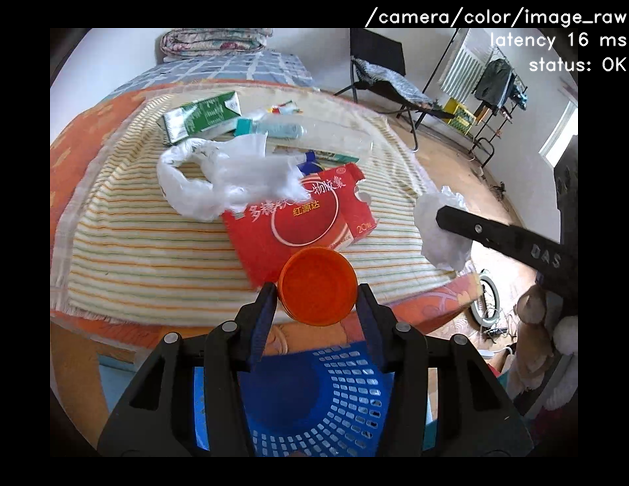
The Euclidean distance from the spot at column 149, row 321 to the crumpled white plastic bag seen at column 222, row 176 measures 0.137 meters.
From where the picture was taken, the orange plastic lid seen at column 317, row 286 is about 0.124 meters away.
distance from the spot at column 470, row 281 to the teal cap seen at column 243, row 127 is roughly 0.413 meters
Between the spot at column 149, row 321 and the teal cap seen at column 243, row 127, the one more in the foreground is the spot at column 149, row 321.
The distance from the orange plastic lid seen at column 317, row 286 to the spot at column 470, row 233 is 0.114 meters.
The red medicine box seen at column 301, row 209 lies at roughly 0.173 meters from the camera.
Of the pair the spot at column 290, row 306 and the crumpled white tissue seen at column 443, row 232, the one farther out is the crumpled white tissue seen at column 443, row 232.
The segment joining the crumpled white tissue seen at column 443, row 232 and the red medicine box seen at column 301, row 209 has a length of 0.119 meters.
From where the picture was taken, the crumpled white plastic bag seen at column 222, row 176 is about 0.149 meters away.
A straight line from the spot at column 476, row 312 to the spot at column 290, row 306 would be 0.851 meters long.
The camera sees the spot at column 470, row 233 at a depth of 0.113 meters.
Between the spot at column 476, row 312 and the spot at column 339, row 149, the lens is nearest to the spot at column 339, row 149.
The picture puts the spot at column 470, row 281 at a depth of 0.267 meters.
